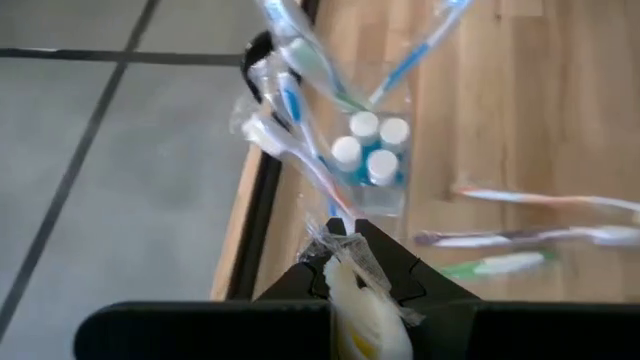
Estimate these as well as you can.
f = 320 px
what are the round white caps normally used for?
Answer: sealing the containers shut
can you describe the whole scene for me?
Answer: a black gripper is working over the edge of a wooden tabletop, with grey floor tiles off to the left. several toothbrushes, some in clear wrappers, are bunched together near a group of four small white-capped containers with blue in them. a few more toothbrushes lie loose on the right, and the picture is a bit blurry.
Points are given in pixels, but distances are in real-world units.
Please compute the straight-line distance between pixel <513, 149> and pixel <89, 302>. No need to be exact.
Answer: The distance is about 1.50 meters.
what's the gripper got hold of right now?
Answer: it's holding something white with a bit of yellow in clear plastic wrap, probably a toothbrush.
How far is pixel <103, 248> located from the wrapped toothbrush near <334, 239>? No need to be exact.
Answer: My estimate is 1.54 meters.
